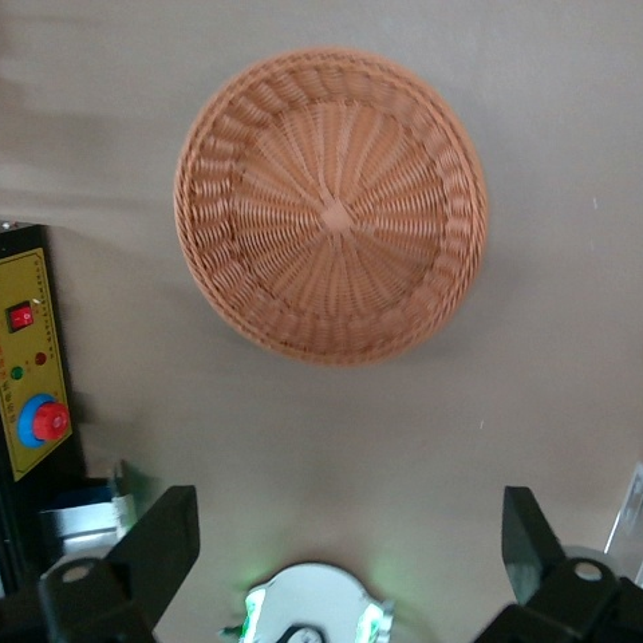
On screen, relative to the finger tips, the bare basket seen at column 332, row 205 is higher.
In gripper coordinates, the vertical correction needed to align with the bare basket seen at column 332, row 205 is 114mm up.
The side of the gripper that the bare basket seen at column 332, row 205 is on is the left.
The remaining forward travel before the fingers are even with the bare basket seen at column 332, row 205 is 379mm.
